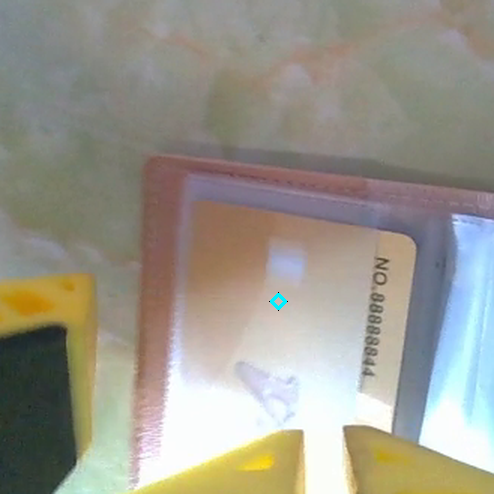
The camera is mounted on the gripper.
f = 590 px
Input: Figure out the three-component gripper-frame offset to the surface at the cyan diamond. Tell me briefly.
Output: Go 0.4 inches left, 0.1 inches up and 1.6 inches forward.
